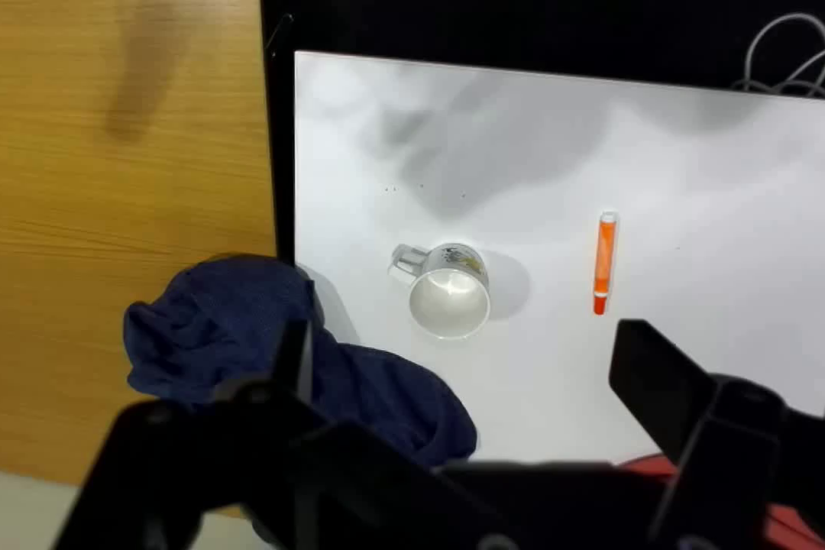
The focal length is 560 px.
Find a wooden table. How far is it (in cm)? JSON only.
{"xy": [51, 190], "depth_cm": 79.8}
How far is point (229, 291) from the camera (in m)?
0.71
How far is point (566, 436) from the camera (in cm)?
79.9
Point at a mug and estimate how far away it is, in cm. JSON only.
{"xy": [451, 297], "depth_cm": 71.1}
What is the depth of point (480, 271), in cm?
66.1
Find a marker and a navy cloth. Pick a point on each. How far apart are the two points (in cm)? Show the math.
Marker: at (605, 260), depth ≈ 65.3 cm
Navy cloth: at (219, 320), depth ≈ 69.9 cm
Gap in the image plane ≈ 46.6 cm
Depth gap = 69.9 - 65.3 = 4.6 cm
Total distance = sqrt(gap in the image plane^2 + depth gap^2) = sqrt(46.6^2 + 4.6^2) = 46.8 cm
